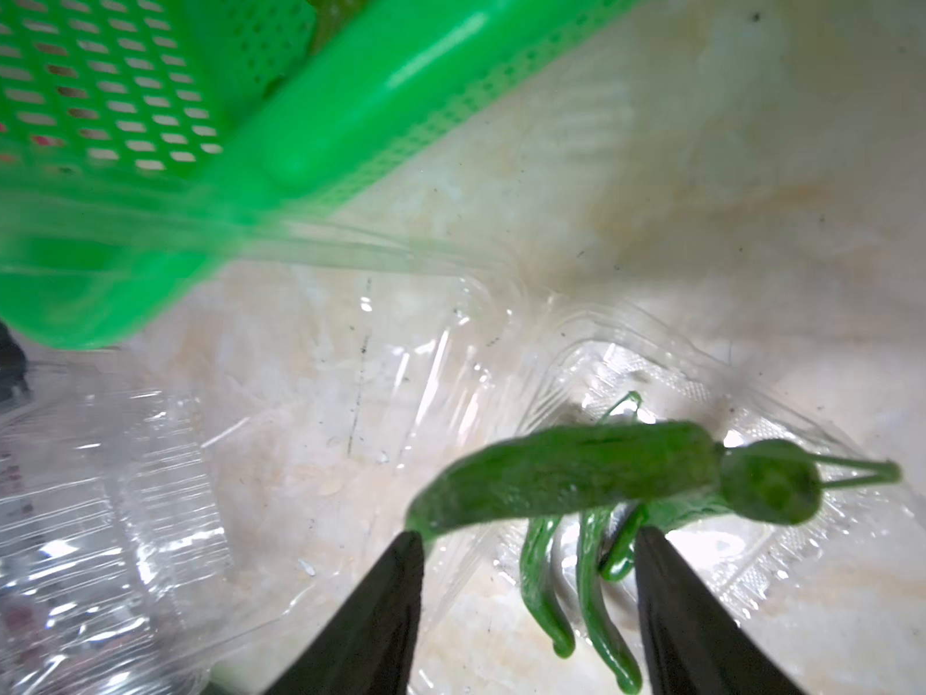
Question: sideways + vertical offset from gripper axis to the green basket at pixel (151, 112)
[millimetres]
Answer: 158 millimetres to the left, 96 millimetres up.

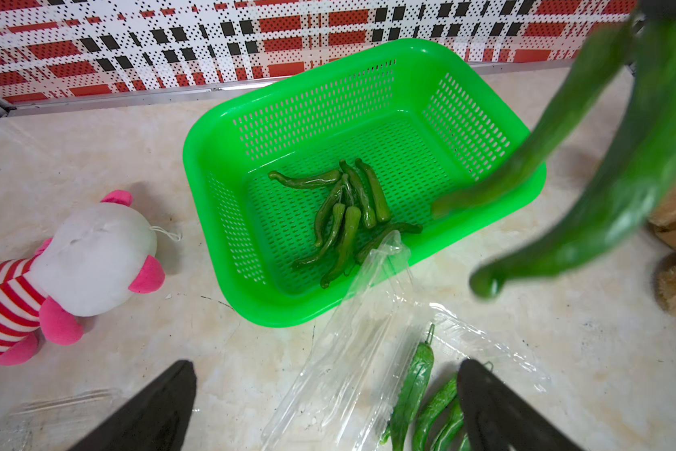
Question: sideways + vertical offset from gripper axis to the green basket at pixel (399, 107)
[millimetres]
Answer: 125 millimetres to the right, 40 millimetres up.

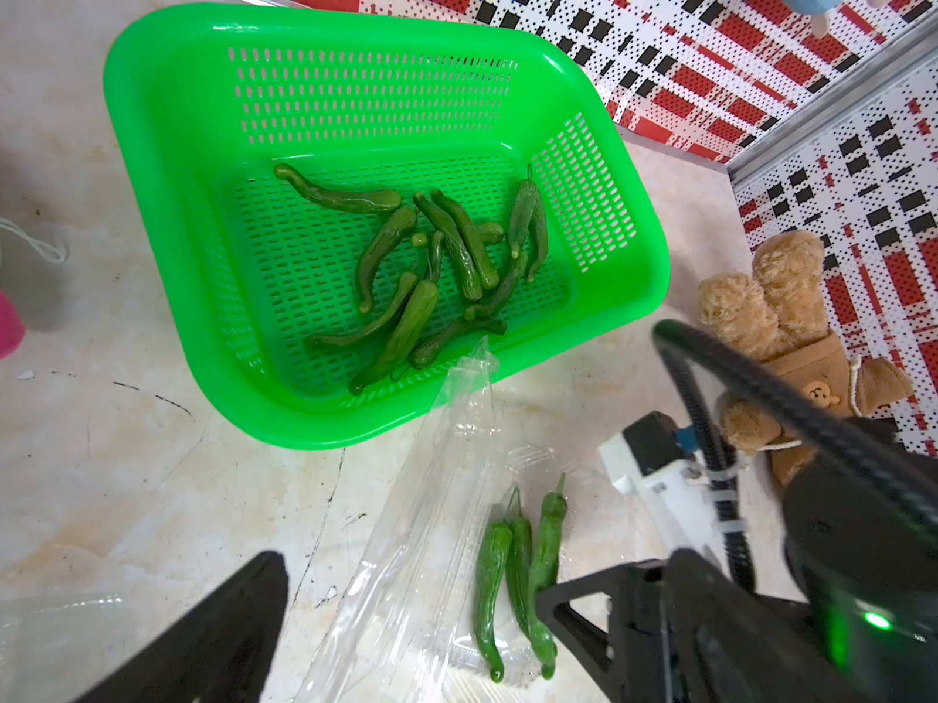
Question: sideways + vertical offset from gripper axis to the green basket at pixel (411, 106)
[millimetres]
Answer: 56 millimetres to the left, 109 millimetres up.

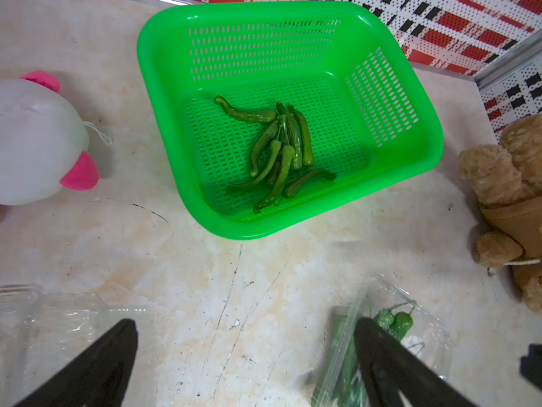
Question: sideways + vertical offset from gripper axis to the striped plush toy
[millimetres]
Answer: 214 millimetres to the left, 35 millimetres up.

